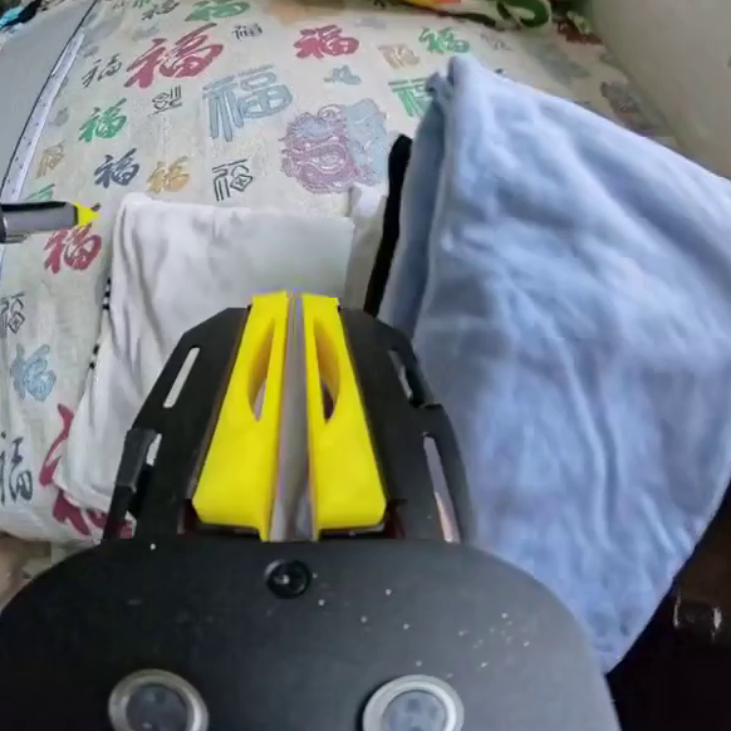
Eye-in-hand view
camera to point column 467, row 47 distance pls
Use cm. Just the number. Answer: 60.7
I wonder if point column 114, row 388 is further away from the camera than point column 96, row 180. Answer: No
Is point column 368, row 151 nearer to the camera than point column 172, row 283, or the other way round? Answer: point column 172, row 283
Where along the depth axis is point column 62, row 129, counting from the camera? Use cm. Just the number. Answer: 46.3
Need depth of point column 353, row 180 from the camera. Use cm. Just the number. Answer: 49.1
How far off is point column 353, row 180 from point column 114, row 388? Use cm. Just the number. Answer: 45.9
